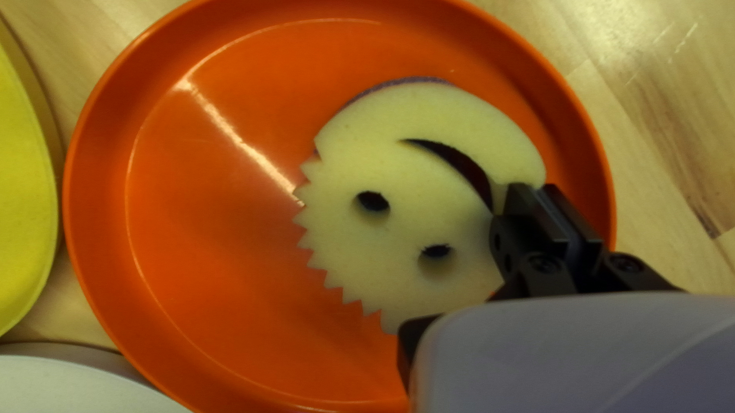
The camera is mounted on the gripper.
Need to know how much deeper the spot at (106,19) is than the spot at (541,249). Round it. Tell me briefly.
5 cm.
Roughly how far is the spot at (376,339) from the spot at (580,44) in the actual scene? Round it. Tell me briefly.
Estimated: 18 cm.
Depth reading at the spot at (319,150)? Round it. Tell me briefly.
The spot at (319,150) sits about 16 cm away.
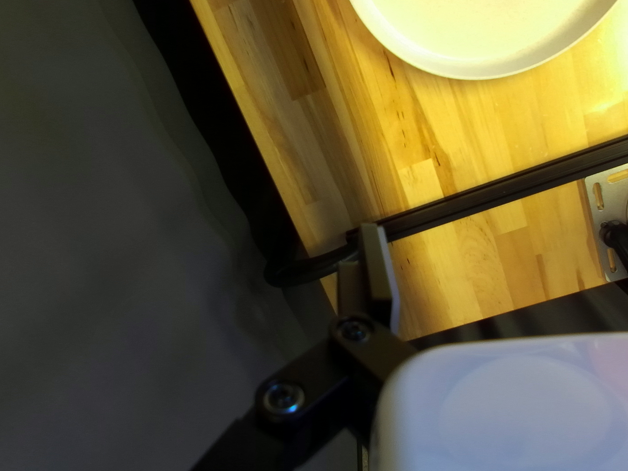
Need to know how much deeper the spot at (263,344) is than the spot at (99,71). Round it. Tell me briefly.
10 cm.
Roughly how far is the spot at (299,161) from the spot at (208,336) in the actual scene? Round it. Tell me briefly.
Estimated: 20 cm.
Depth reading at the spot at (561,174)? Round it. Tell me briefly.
The spot at (561,174) sits about 44 cm away.
